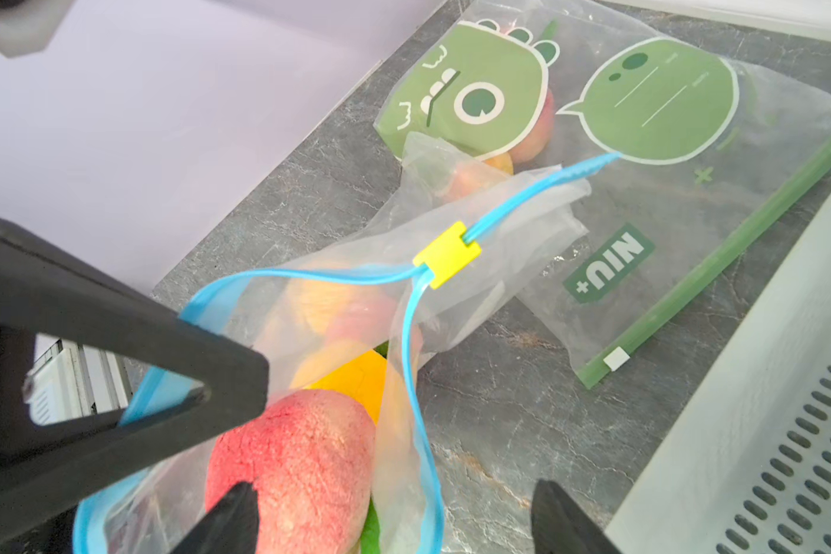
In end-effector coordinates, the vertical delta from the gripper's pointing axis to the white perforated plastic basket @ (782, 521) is 12.3 cm down.
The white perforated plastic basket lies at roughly 22.2 cm from the camera.
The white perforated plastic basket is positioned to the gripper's right.
